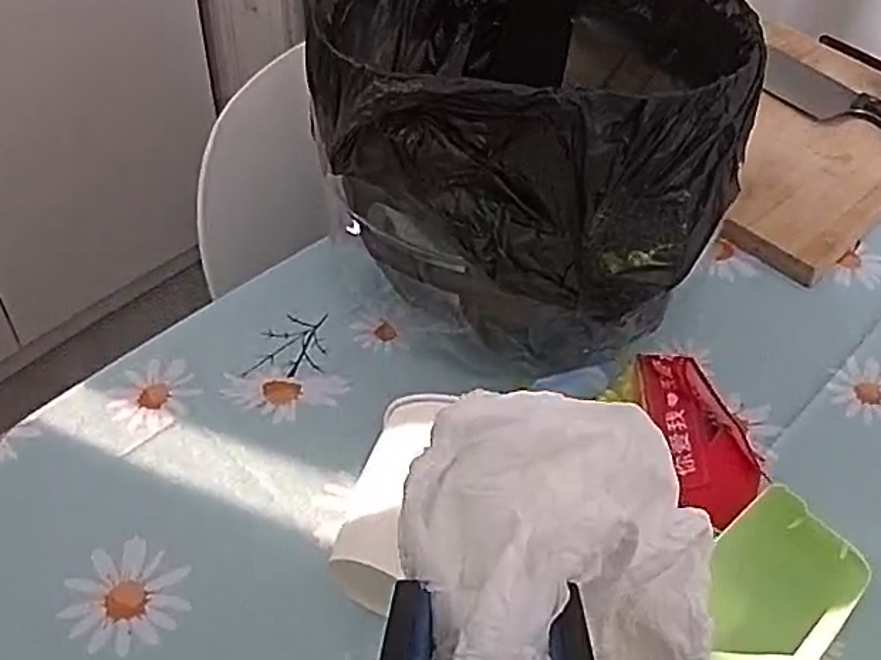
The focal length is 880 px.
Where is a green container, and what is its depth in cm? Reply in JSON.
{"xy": [782, 594], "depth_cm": 39.0}
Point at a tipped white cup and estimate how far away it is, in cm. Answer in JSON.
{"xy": [373, 515], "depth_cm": 37.3}
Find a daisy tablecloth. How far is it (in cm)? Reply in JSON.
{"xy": [142, 594], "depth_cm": 39.6}
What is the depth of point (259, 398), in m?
0.482
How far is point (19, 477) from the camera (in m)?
0.437
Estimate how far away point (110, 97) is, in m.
1.324
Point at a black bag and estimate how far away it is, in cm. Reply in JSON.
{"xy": [540, 154], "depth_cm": 36.1}
